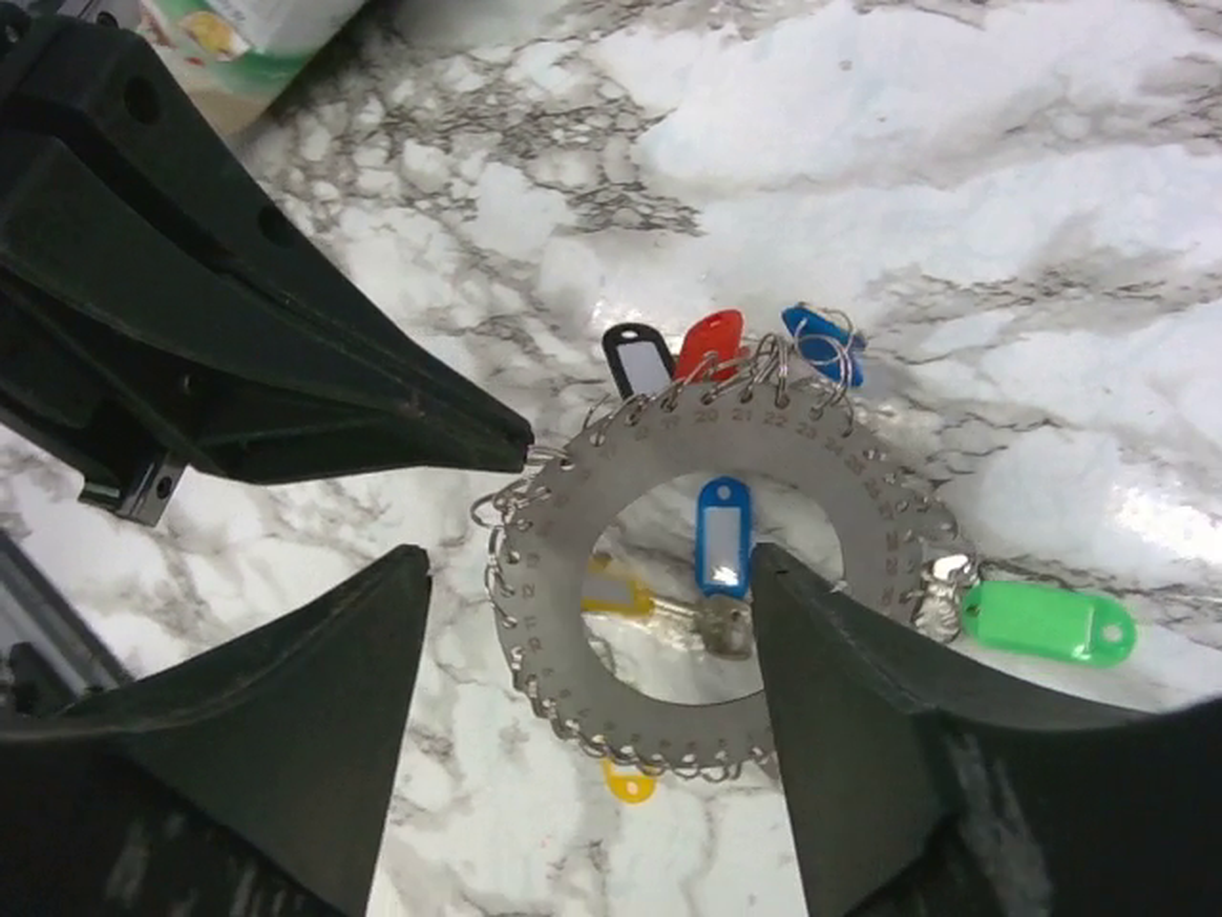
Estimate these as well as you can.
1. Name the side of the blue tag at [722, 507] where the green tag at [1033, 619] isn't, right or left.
Left
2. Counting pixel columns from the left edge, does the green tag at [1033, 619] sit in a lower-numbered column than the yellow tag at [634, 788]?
No
